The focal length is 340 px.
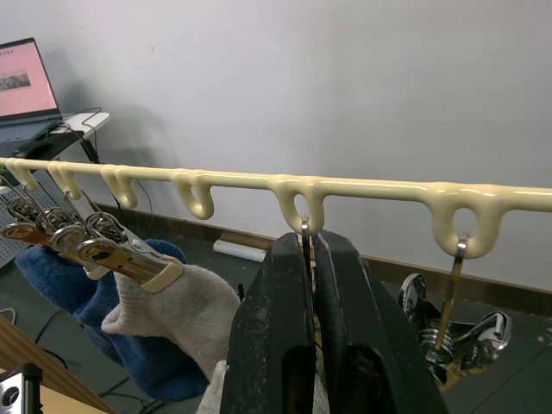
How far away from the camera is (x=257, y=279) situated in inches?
3.04

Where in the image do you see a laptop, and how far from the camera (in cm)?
[27, 78], 96.8 cm

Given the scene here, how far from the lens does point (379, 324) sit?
0.202 feet

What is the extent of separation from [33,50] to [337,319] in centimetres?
118.2

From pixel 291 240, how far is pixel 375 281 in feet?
0.083

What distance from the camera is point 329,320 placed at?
0.222ft

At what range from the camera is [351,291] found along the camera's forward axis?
68 mm

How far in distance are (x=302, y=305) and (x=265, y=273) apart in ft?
0.045

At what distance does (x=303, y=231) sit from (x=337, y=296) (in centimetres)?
3.1

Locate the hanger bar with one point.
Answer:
[362, 185]

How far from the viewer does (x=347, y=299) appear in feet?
0.217

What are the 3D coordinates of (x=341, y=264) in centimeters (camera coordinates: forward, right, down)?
(7.7, 1.5, 1.3)

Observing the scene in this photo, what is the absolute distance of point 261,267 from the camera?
8.2cm

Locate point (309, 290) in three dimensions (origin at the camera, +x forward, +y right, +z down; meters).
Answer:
(0.071, 0.007, 0.017)

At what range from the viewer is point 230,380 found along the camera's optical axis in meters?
0.058

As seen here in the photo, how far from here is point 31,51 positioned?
2.999 feet
